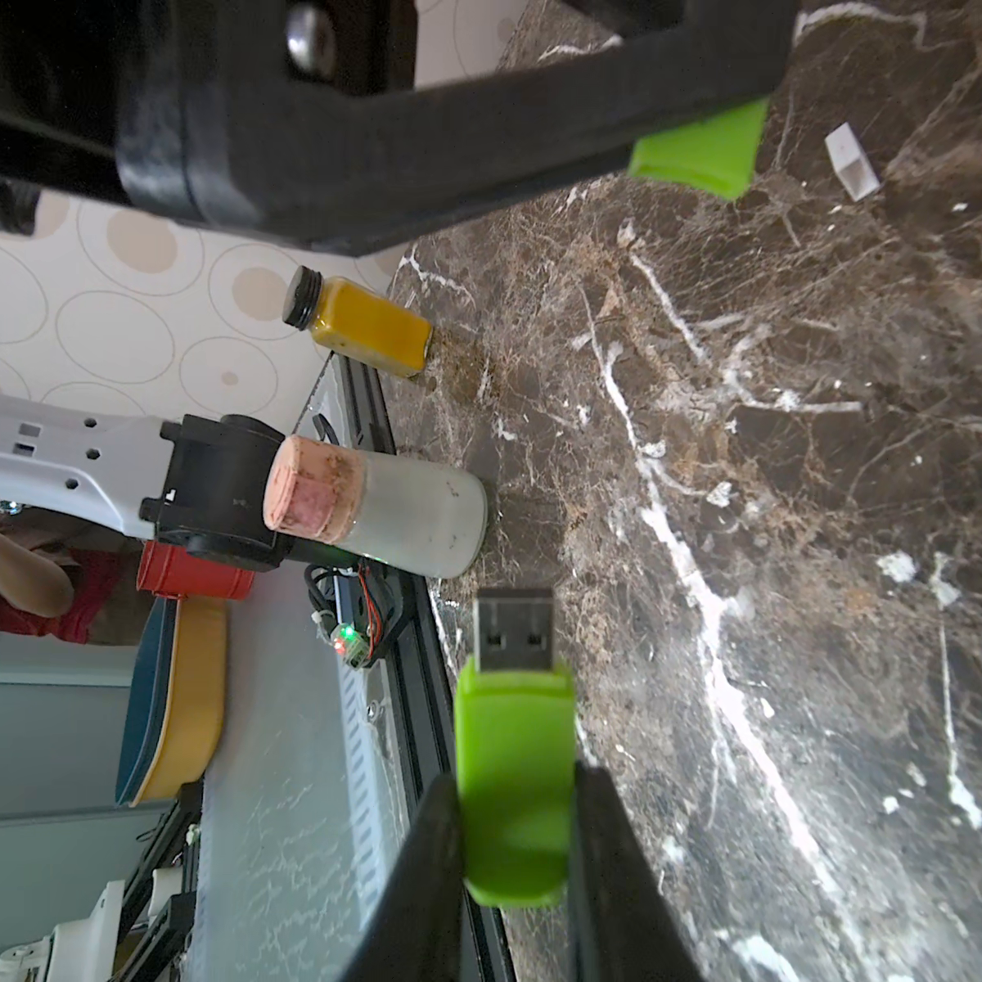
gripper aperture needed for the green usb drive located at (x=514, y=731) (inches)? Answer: roughly 0.7 inches
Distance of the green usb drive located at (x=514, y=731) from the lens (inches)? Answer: About 3.3 inches.
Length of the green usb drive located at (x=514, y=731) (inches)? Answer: 1.9 inches end to end.
